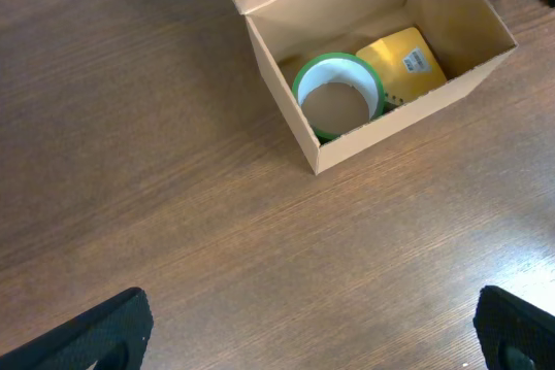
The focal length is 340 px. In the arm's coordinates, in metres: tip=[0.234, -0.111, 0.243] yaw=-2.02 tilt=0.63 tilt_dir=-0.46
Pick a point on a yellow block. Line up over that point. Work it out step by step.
Yellow block: at (405, 61)
Spot straight below the gripper: (314, 261)
Offset right in the image ≈ 0.098 m
Offset up in the image ≈ 0.213 m
Image right, in the arm's axes = (cos(yaw), sin(yaw)) = (cos(-2.02), sin(-2.02)) = (-0.434, -0.901)
Image up, in the arm's axes = (-sin(yaw), cos(yaw)) = (0.901, -0.434)
Move = offset right × image right + offset up × image up = 0.098 × (-0.434, -0.901) + 0.213 × (0.901, -0.434) = (0.149, -0.181) m
Goal = tip + move = (0.234, -0.111) + (0.149, -0.181) = (0.383, -0.292) m
Length of the move = √(0.149² + (-0.181)²) = 0.234 m
Already lined up (within 0.02 m)? 0.234 ≥ 0.02, so no
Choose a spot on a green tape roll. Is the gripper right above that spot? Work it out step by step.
Green tape roll: at (337, 61)
Spot straight below the gripper: (314, 261)
Offset right in the image ≈ 0.023 m
Offset up in the image ≈ 0.197 m
Image right, in the arm's axes = (cos(yaw), sin(yaw)) = (cos(-2.02), sin(-2.02)) = (-0.434, -0.901)
Image up, in the arm's axes = (-sin(yaw), cos(yaw)) = (0.901, -0.434)
Move = offset right × image right + offset up × image up = 0.023 × (-0.434, -0.901) + 0.197 × (0.901, -0.434) = (0.168, -0.106) m
Goal = tip + move = (0.234, -0.111) + (0.168, -0.106) = (0.402, -0.217) m
Length of the move = √(0.168² + (-0.106)²) = 0.199 m
Lined up (within 0.02 m)? 0.199 ≥ 0.02, so no
